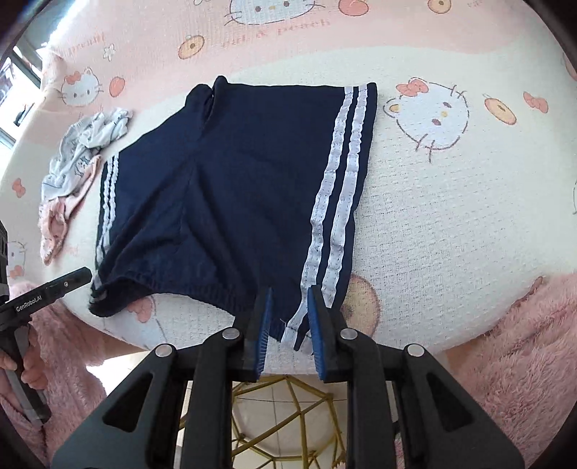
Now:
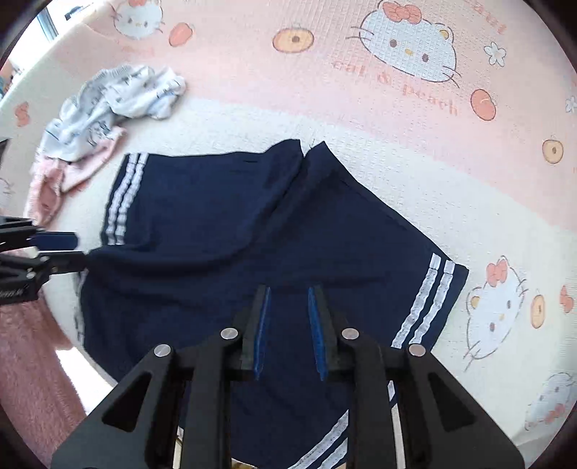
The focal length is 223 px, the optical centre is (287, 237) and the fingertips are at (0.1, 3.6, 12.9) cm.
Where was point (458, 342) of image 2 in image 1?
[396, 139]
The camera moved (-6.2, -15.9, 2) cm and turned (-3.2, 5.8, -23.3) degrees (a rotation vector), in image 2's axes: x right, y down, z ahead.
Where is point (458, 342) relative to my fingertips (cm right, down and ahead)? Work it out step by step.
In image 1: (396, 139)
Lens distortion: too large to triangulate
Estimated depth: about 15.9 cm
Right of the camera: about 17.6 cm
Down from the camera: about 10.8 cm
From the fingertips = (right, down, depth) - fingertips = (17.6, 10.8, 15.9) - (0.1, 3.6, 12.9) = (17.5, 7.2, 3.0) cm
Between the fingers? no
